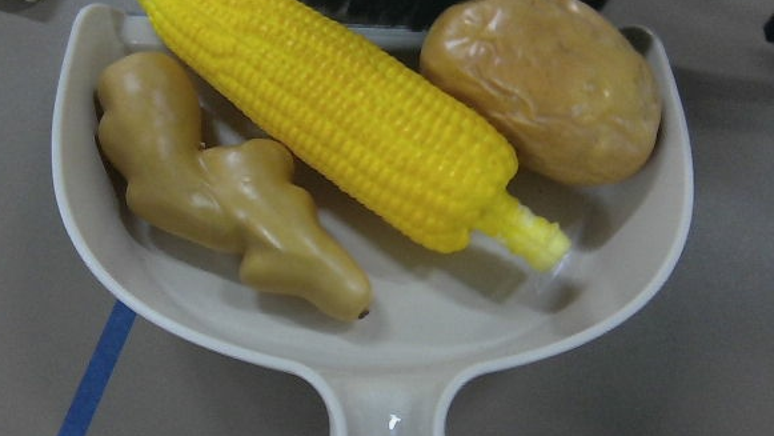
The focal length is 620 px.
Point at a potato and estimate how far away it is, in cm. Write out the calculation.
Position in the image: (526, 54)
Endpoints: (466, 1), (642, 164)
Size in the image = sqrt((642 - 466)^2 + (164 - 1)^2) = 240 px
Physical size ≈ 7.9 cm
Distance = focal length * physical size / size in the image = 620 * 7.9 / 240 = 20.4 cm
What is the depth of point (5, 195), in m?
0.26
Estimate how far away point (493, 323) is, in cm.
22.3
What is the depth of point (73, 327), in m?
0.25
